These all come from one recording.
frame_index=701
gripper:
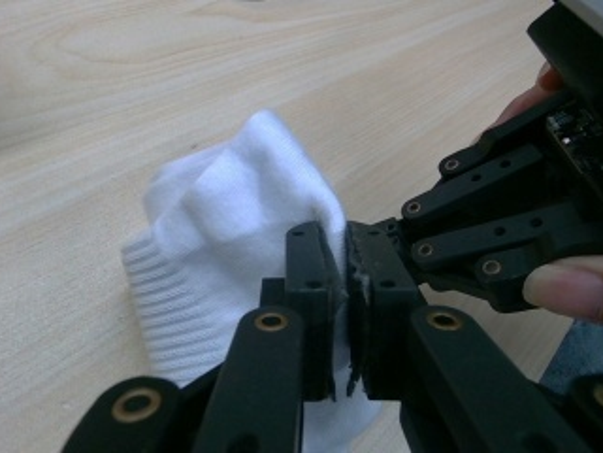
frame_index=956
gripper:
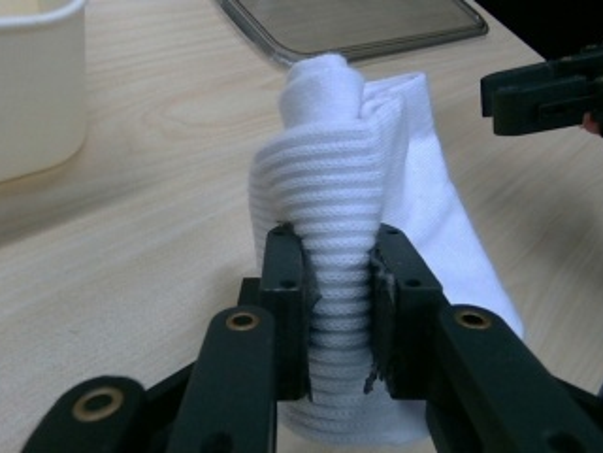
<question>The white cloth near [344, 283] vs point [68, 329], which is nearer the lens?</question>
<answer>white cloth near [344, 283]</answer>
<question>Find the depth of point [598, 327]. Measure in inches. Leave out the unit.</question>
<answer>9.9</answer>
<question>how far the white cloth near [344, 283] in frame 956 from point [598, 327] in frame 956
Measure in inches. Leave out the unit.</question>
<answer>9.5</answer>
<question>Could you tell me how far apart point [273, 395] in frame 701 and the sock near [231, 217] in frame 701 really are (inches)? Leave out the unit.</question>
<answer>2.2</answer>
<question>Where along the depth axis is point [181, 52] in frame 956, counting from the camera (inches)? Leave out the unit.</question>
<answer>10.1</answer>
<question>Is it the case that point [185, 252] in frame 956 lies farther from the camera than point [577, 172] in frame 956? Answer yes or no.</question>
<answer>No</answer>
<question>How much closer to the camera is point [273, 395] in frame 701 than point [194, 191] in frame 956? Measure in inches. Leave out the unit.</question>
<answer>5.9</answer>
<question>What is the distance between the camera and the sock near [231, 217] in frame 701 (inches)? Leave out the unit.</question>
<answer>4.0</answer>
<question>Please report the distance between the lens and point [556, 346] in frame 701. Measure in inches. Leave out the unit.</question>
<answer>8.7</answer>
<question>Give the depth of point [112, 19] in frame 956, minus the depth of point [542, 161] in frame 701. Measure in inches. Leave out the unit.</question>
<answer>4.6</answer>
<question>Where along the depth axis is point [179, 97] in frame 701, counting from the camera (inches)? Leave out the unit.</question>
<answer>7.6</answer>
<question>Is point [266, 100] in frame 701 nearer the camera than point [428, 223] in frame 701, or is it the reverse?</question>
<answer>point [428, 223] in frame 701</answer>
